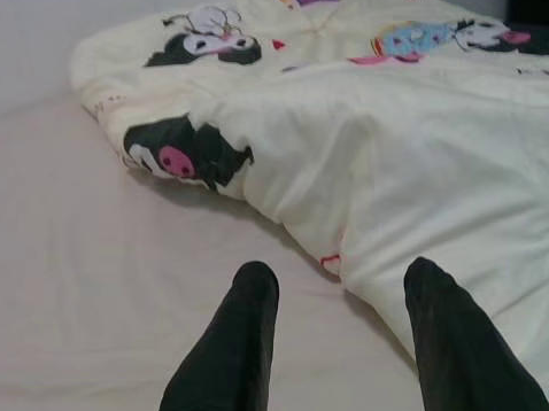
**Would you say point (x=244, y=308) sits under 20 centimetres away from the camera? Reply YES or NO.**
YES.

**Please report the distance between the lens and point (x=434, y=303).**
Approximately 8.7 centimetres.

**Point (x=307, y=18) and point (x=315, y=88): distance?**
Approximately 50.5 centimetres.

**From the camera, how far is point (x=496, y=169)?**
Approximately 28.7 centimetres.

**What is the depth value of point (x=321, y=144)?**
Approximately 34.2 centimetres.

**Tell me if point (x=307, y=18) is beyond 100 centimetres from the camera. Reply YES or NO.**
NO.

